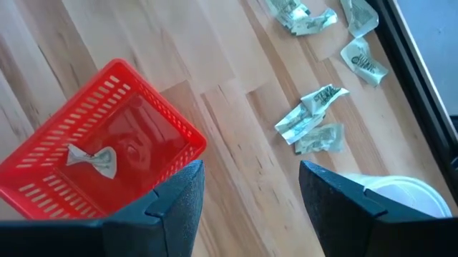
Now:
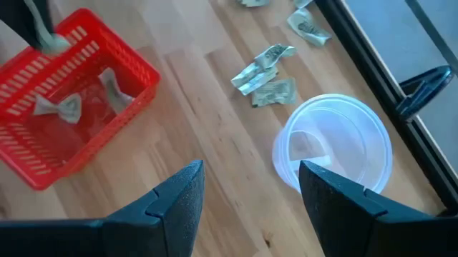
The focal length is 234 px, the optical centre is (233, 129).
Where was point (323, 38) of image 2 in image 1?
[379, 76]
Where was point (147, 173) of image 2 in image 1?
hidden
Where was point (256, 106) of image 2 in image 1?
[299, 153]
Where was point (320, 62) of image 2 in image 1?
[372, 102]
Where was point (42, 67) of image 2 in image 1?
[76, 119]
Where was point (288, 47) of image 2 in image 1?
[340, 90]
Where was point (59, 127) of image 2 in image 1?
[93, 176]
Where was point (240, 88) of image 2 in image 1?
[284, 134]
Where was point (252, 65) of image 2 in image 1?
[299, 107]
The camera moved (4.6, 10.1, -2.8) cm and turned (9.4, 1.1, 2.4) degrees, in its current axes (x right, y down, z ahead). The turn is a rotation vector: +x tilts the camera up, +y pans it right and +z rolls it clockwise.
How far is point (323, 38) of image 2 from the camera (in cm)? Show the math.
Match in image 1: (379, 76)
Lens distortion: small
Corrected for the turn = (379, 76) rotated by (-9.4, -1.1, -2.4) degrees = (368, 110)
Shift in y = 110 - 38 = 72 px
Pixels from centre = 110 - 129 = -19 px
Depth = (focal length × move down - pixels from centre × move ahead) / shift = (234 × 10.1 - (-19) × (-2.8)) / 72 = (2363.4 - 53.2) / 72 = 2310.2 / 72 = 32.1 cm
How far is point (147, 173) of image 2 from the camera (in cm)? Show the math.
Match in image 1: hidden, so can't triangulate
Estimated depth ≈ 27.3 cm
